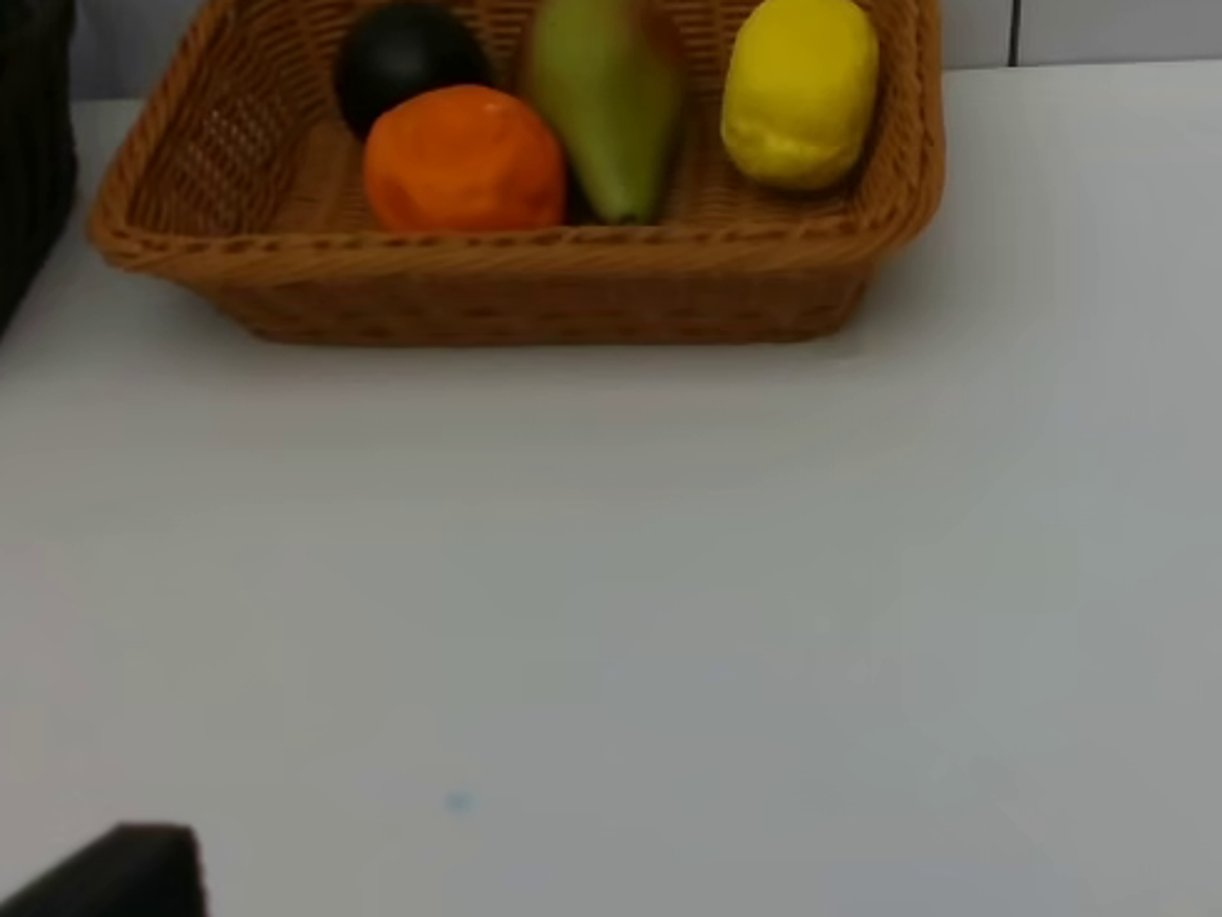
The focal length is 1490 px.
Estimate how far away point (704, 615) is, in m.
0.472
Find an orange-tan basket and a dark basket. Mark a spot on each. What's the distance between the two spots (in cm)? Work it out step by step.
Orange-tan basket: at (540, 284), depth ≈ 51.4 cm
Dark basket: at (13, 110), depth ≈ 55.2 cm
Difference in the image plane ≈ 20.8 cm
Depth difference = 55.2 − 51.4 = 3.8 cm
Total distance = √(difference in the image plane² + depth difference²) = √(20.8² + 3.8²) = 21.1 cm
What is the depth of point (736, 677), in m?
0.456
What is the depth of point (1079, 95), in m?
0.648
